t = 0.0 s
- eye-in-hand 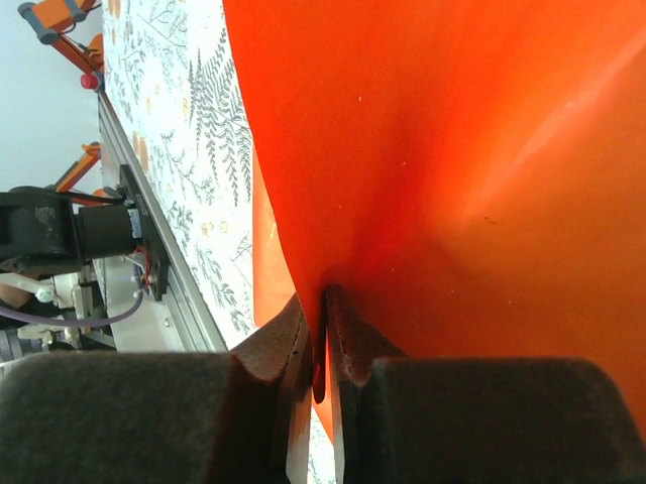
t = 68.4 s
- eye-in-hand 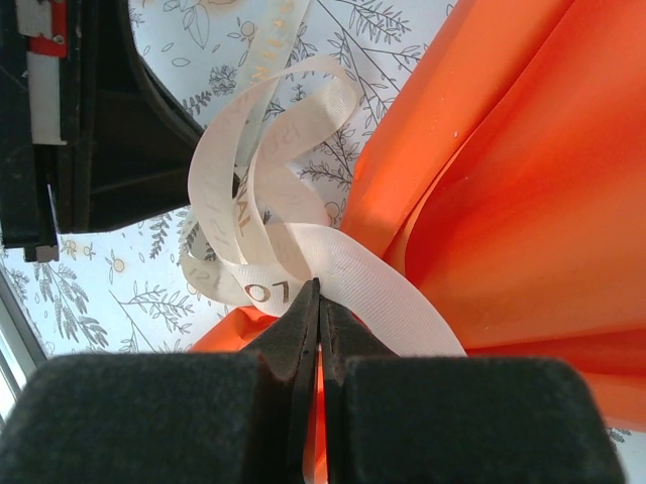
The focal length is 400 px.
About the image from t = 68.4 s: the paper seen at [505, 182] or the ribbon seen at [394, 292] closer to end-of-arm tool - the ribbon
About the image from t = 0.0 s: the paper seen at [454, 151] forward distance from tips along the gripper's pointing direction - 19 mm
